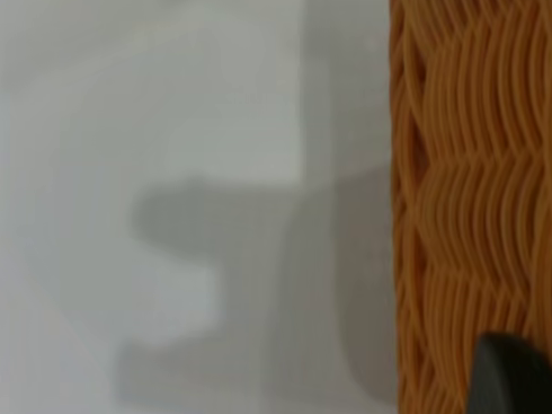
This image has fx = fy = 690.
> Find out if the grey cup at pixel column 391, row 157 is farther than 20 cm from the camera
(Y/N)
not in frame
